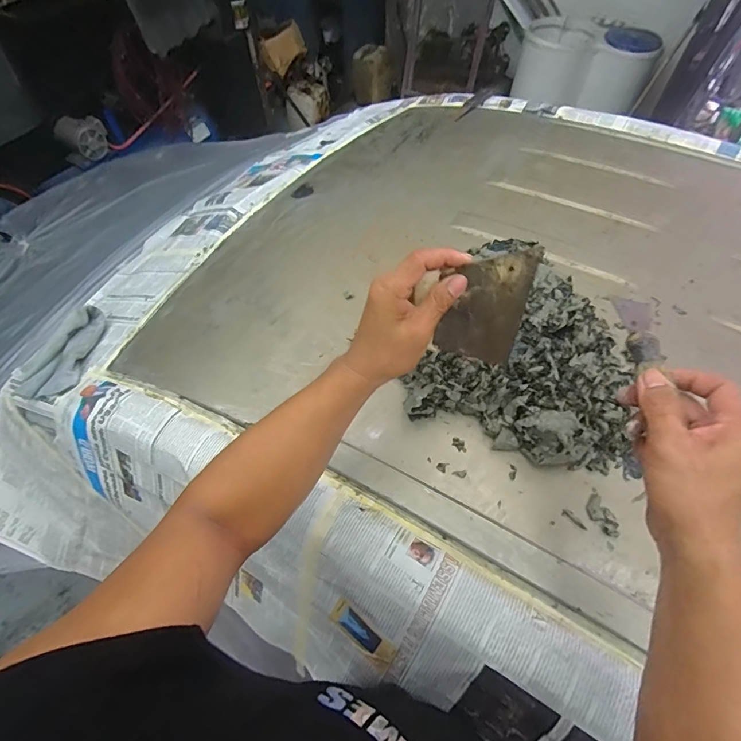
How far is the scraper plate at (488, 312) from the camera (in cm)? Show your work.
Opposite edges: (532, 246), (493, 365)
Actual size ≈ 11.6 cm
Apparent size = √((532 − 493)² + (365 − 246)²) = 125 px
Focal length ≈ 430 px
Distance from the camera = focal length × actual size ÷ apparent size = 430 × 11.6 ÷ 125 = 39.9 cm
